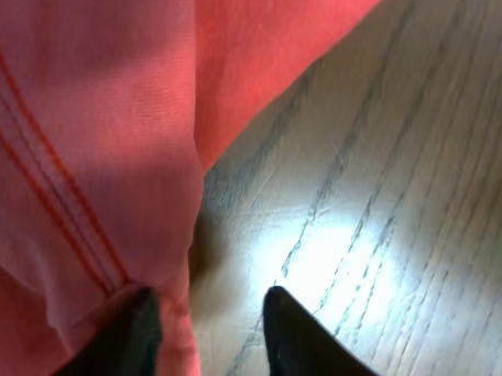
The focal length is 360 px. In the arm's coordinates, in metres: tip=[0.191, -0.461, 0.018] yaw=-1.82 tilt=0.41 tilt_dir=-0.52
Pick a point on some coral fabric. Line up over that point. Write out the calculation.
Coral fabric: at (59, 95)
Where the gripper would land: (201, 276)
Gap right in the picture: about -0.035 m
Gap up in the picture: about 0.052 m
Picture right, in the arm's axes = (cos(yaw), sin(yaw)) = (cos(-1.82), sin(-1.82)) = (-0.247, -0.969)
Picture up, in the arm's axes = (-sin(yaw), cos(yaw)) = (0.969, -0.247)
Move = gap right * picture right + gap up * picture up = -0.035 * (-0.247, -0.969) + 0.052 * (0.969, -0.247) = (0.059, 0.021) m
Goal = tip + move = (0.191, -0.461) + (0.059, 0.021) = (0.250, -0.440) m
Distance to move = sqrt(0.059^2 + 0.021^2) = 0.063 m
Lined up before the move (within 0.02 m)? 0.063 >= 0.02, so no
